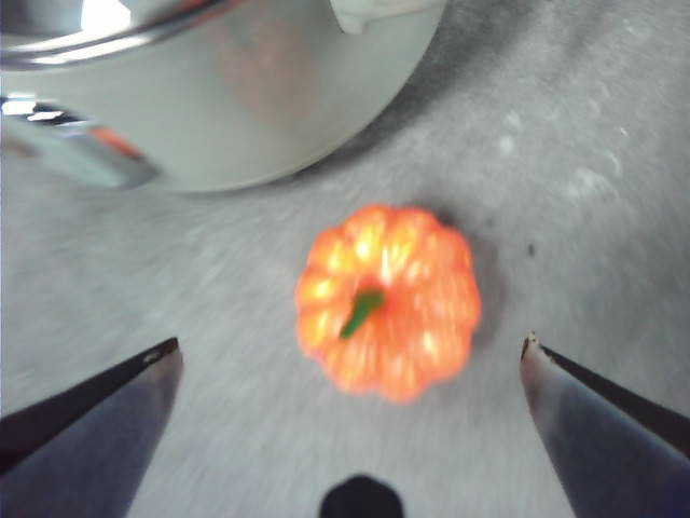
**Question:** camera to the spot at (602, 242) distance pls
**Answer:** 23.7 cm

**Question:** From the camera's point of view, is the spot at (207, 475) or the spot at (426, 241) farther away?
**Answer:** the spot at (207, 475)

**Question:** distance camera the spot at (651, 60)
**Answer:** 24.9 cm

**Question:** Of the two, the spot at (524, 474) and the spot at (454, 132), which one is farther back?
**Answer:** the spot at (454, 132)

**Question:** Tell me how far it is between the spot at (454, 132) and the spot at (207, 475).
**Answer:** 21.7 cm

